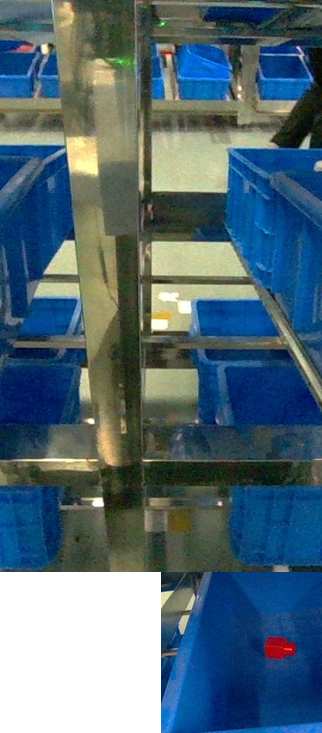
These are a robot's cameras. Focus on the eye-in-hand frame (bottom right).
### Would you mind estimating how wide the small red block at (279, 648) is? In cm, please. Roughly is fine.
6

### Could you estimate how far the small red block at (279, 648) is from the camera? In cm, please. Roughly is fine.
49

